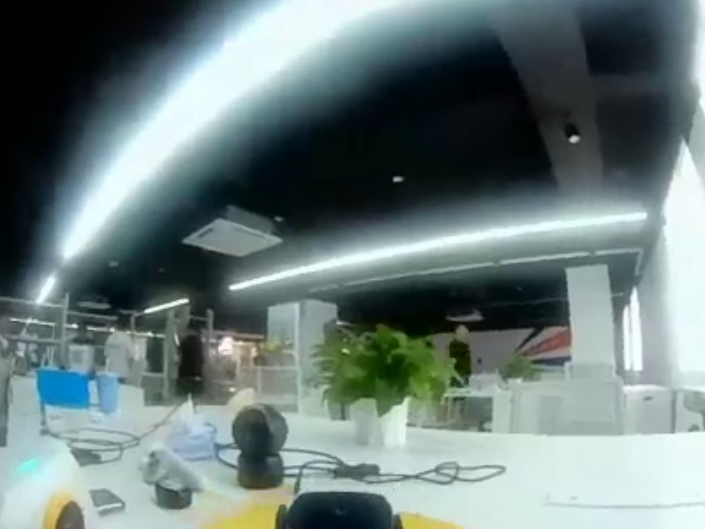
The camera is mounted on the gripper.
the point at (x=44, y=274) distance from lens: 168.0 in
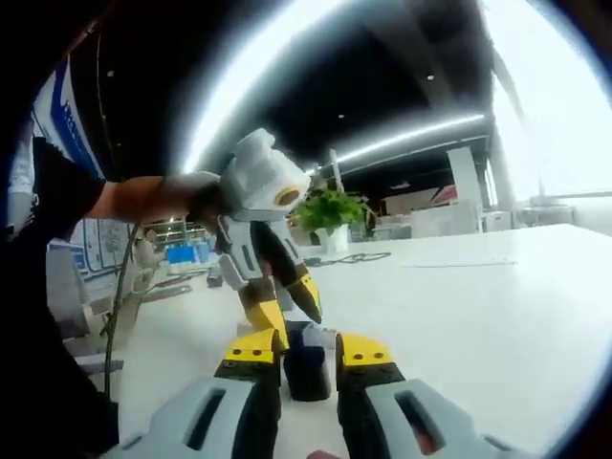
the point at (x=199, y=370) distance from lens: 5.8 in
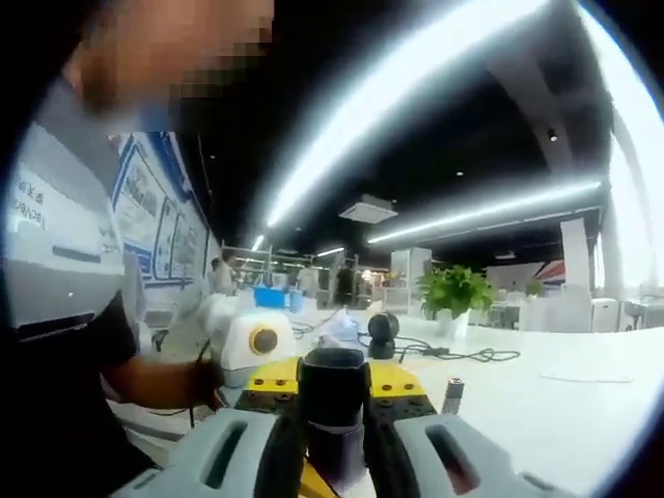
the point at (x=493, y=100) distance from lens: 55.4 in
